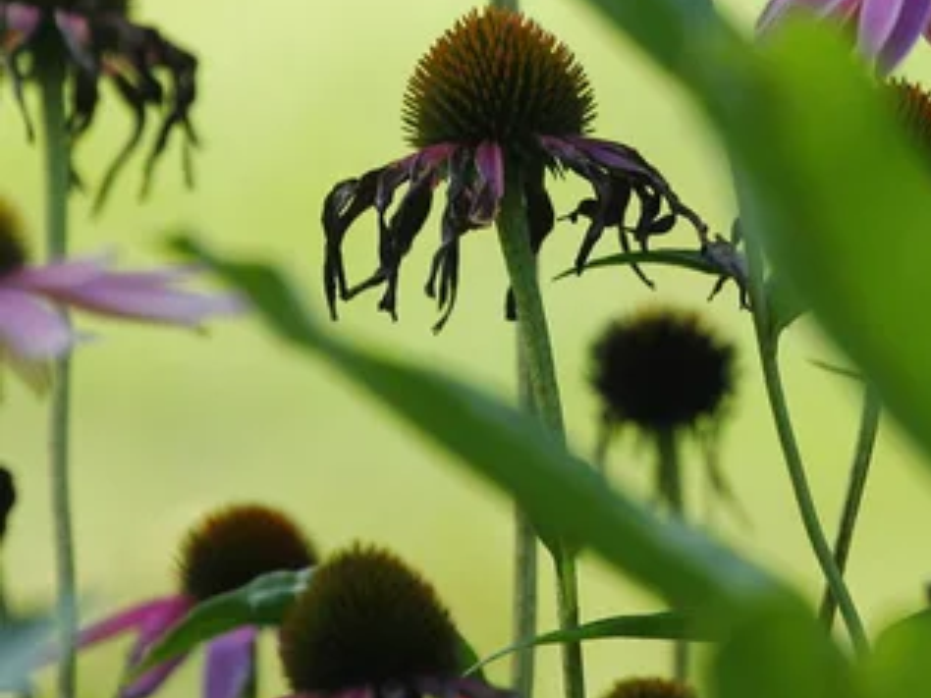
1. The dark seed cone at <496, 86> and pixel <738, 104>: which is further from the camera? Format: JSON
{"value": "dark seed cone at <496, 86>"}
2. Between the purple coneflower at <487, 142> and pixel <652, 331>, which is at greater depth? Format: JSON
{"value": "pixel <652, 331>"}
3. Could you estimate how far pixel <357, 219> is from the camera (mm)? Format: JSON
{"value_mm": 703}
